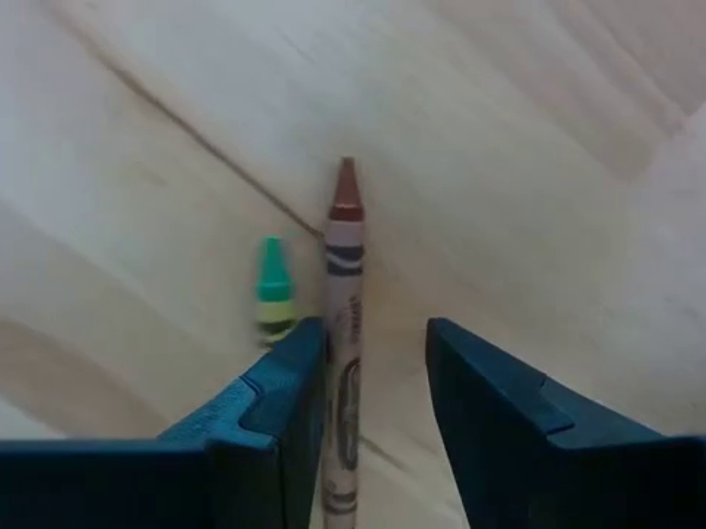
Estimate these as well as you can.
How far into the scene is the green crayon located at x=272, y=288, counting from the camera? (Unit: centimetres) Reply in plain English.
Measured from the camera, the green crayon located at x=272, y=288 is 10.8 cm away.

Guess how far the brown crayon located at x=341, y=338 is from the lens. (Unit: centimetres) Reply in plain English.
The z-distance from the camera to the brown crayon located at x=341, y=338 is 10.6 cm.

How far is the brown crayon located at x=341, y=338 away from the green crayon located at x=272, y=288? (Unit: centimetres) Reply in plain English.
The estimated distance from the green crayon located at x=272, y=288 to the brown crayon located at x=341, y=338 is 1.9 cm.

